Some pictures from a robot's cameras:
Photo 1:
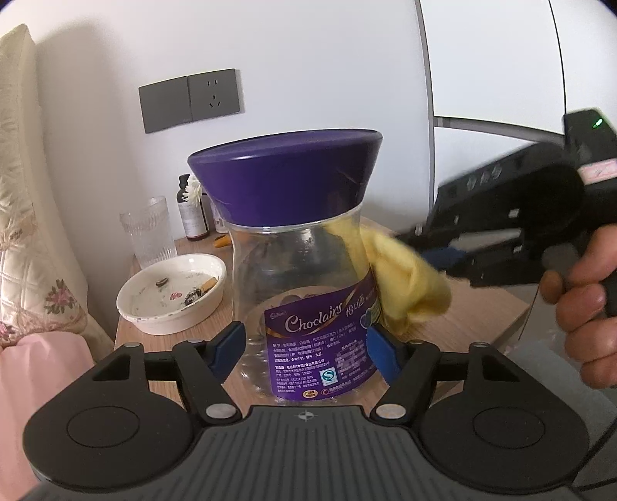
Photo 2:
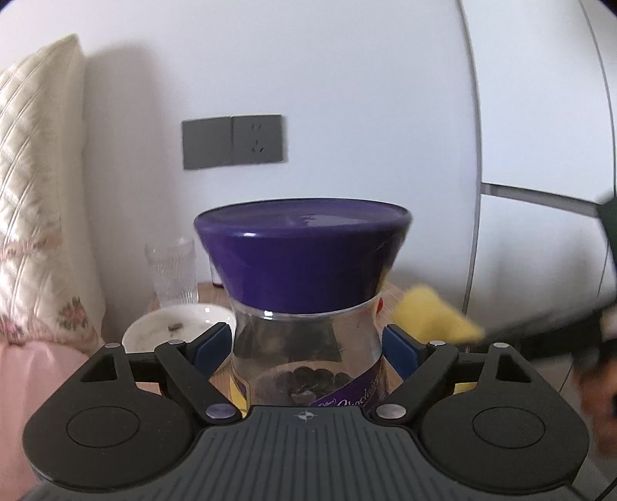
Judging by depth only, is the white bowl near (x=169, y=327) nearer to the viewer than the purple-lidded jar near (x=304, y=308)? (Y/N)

N

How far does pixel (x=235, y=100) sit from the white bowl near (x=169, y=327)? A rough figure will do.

366 mm

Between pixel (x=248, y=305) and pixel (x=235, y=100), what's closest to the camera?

pixel (x=248, y=305)

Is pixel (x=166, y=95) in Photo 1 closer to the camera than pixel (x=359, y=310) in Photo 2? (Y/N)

N

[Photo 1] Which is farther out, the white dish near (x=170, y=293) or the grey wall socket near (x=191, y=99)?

the grey wall socket

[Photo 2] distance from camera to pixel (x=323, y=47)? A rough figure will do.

430 mm

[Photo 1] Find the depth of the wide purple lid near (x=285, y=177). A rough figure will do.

113 mm

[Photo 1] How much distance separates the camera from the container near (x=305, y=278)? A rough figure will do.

140 mm

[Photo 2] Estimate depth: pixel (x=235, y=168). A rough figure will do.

457 mm

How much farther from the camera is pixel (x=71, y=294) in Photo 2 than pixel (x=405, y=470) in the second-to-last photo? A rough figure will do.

286 mm

